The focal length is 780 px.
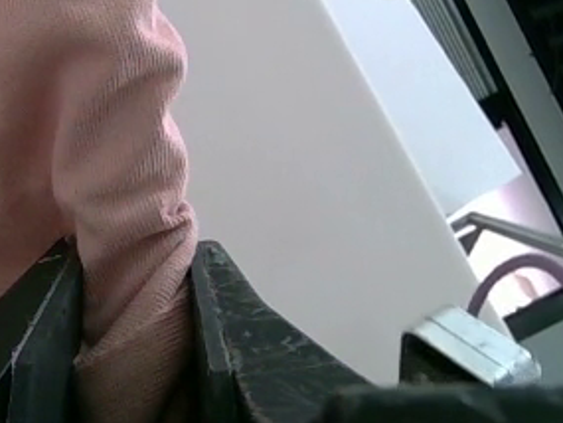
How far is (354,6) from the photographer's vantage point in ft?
6.62

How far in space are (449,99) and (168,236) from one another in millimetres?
2036

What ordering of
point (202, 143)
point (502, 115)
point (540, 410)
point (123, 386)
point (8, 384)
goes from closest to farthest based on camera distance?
point (540, 410) < point (8, 384) < point (123, 386) < point (202, 143) < point (502, 115)

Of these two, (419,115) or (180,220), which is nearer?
(180,220)

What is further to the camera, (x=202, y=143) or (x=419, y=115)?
(x=419, y=115)

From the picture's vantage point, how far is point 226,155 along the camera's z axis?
2.557 ft

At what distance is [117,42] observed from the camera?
0.12 metres

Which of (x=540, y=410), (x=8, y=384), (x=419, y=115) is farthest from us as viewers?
(x=419, y=115)

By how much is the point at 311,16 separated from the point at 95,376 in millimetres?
695

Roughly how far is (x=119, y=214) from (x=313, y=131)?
2.221 ft

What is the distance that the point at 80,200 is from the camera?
4.67 inches

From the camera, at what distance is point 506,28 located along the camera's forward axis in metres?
3.74

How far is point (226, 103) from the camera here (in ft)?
2.54

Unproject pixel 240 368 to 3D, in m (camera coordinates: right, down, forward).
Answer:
(-0.005, 0.017, 0.084)

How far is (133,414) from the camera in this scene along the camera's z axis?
0.12 m

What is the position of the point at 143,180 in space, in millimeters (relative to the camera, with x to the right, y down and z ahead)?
(-22, -5, 119)

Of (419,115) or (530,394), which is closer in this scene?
(530,394)

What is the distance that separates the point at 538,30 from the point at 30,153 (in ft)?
12.61

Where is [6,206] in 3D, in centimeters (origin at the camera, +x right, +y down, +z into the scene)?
(-5.1, -0.1, 13.8)

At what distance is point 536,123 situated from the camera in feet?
12.50

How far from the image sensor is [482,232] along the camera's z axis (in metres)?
2.05

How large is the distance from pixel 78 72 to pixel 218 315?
0.149ft

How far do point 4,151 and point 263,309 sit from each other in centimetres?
6.0
